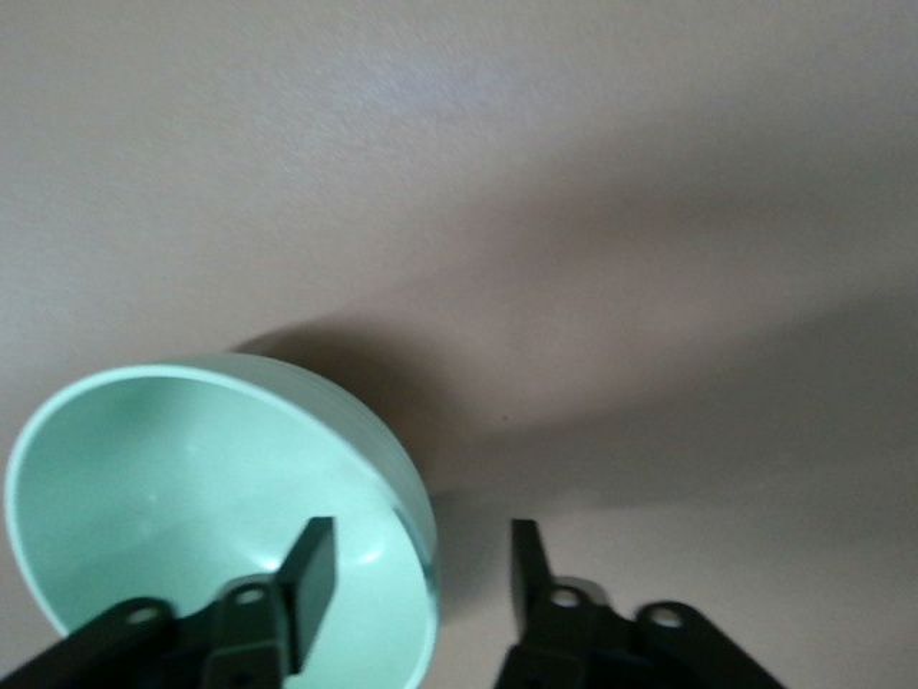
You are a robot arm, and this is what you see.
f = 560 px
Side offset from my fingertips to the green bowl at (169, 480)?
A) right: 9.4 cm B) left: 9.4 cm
B

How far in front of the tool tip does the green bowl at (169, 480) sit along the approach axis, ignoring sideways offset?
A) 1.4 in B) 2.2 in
A

